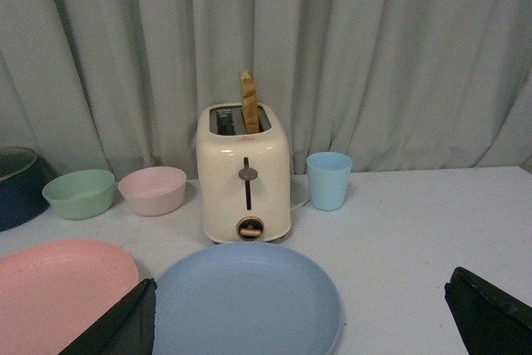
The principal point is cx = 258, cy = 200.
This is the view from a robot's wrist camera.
<question>Could you work out the 3D offset from the gripper's fingertips to the toaster? Three numbers please, in cm, along the camera axes: x right, y down, z forward.</question>
<answer>(-2.7, -6.5, 35.7)</answer>
